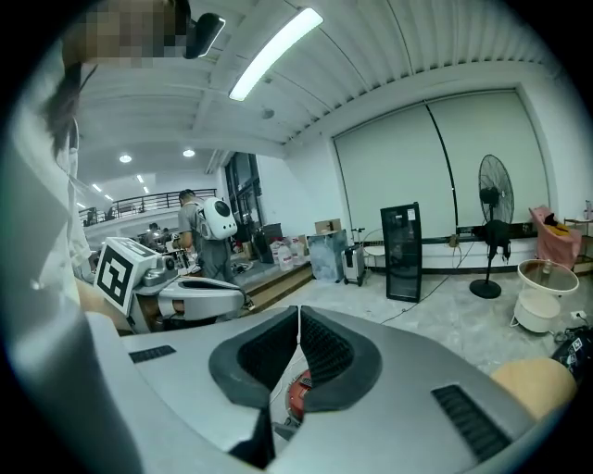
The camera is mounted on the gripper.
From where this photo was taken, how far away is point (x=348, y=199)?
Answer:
2.57 m
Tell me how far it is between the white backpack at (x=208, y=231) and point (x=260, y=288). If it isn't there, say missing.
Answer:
1.37 m
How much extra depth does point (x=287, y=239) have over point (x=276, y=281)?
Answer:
0.73 m
